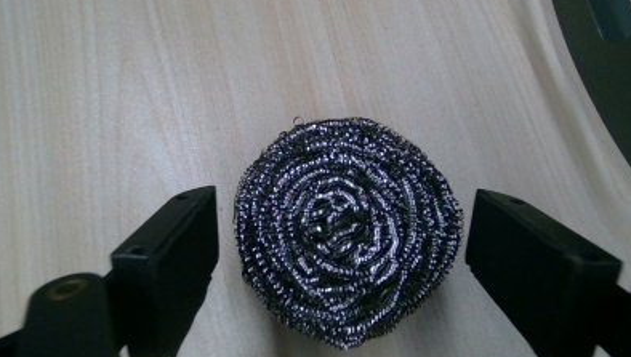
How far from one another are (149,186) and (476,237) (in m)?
0.108

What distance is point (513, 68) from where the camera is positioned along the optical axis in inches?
5.18

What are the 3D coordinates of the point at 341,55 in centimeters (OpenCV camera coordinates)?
(1.0, -4.7, 13.3)

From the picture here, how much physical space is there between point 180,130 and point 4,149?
0.219ft

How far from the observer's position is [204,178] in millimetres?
125

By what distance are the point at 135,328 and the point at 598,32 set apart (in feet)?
0.536

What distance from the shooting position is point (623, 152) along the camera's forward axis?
124mm

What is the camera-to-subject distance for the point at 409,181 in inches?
3.43

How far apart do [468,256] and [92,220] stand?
0.131 metres

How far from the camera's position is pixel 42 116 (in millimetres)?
130

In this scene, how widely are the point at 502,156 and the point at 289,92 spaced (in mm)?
81

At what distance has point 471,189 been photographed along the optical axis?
12.3 centimetres

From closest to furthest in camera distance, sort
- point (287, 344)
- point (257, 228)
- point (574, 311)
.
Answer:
1. point (574, 311)
2. point (257, 228)
3. point (287, 344)

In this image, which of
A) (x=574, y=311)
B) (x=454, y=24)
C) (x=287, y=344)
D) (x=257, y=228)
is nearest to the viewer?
(x=574, y=311)

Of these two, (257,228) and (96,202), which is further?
(96,202)

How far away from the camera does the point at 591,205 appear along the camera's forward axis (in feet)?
0.399

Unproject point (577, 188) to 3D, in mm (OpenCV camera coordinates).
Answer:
(92, 3, 123)

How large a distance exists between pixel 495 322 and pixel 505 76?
0.289 feet

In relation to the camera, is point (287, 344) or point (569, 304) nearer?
point (569, 304)

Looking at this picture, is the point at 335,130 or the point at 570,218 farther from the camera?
the point at 570,218

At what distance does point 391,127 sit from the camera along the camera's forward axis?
0.419 ft

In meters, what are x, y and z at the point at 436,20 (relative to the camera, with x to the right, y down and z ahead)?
(0.047, -0.061, 0.136)

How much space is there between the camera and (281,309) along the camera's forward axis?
8.6cm
